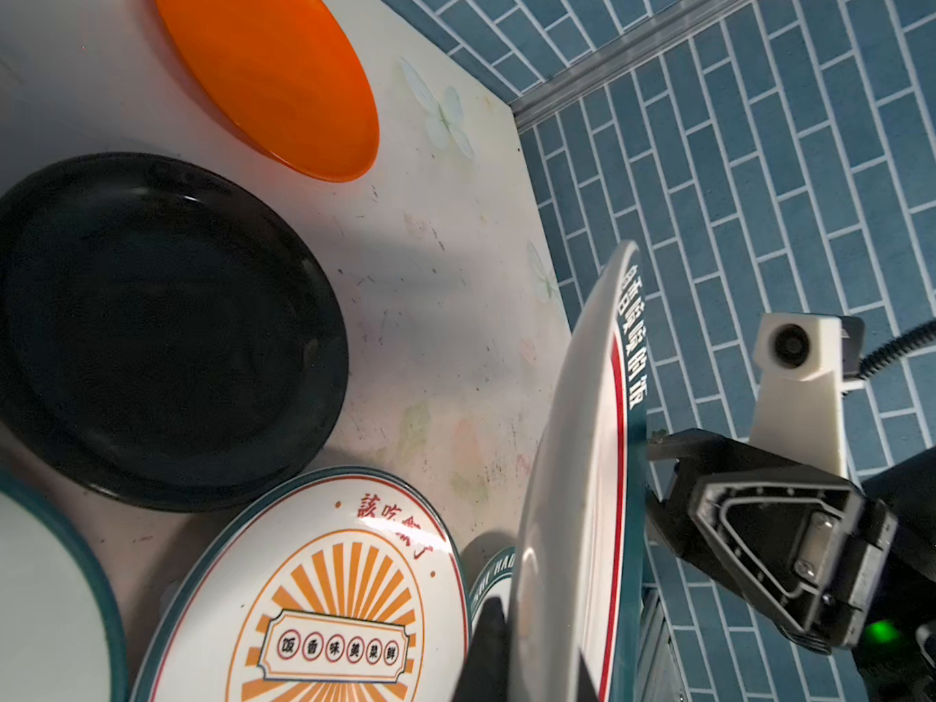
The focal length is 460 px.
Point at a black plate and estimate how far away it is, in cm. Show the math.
Location: (156, 327)
Edge pixels: (53, 465), (254, 197)
Span in the image = sqrt((254 - 53)**2 + (465 - 197)**2) = 335 px
Actual span ~ 14.1 cm
Distance from the camera = focal length * actual span / span in the image = 460 * 14.1 / 335 = 19.4 cm
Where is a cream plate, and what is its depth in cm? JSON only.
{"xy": [315, 621], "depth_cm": 23.0}
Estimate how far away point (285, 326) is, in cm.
25.1
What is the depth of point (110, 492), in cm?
16.6
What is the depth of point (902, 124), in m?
0.547
